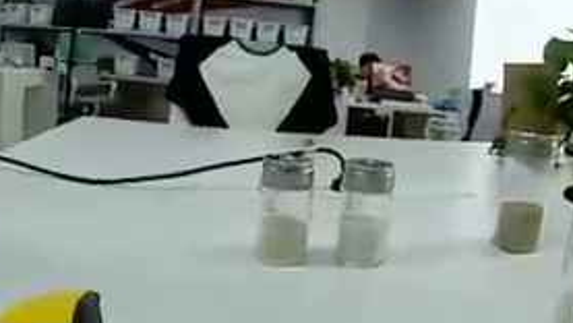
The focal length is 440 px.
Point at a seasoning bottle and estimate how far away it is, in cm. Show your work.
Location: (290, 174)
Edge pixels: (261, 208), (310, 211)
Apparent size = √((310 - 261)² + (211 - 208)²) = 49 px
True size ≈ 4.0 cm
Distance from the camera = focal length · true size / apparent size = 440 · 4.0 / 49 = 35.9 cm
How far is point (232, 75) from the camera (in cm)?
119.4
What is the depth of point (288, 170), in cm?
34.2
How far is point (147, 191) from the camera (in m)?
0.492
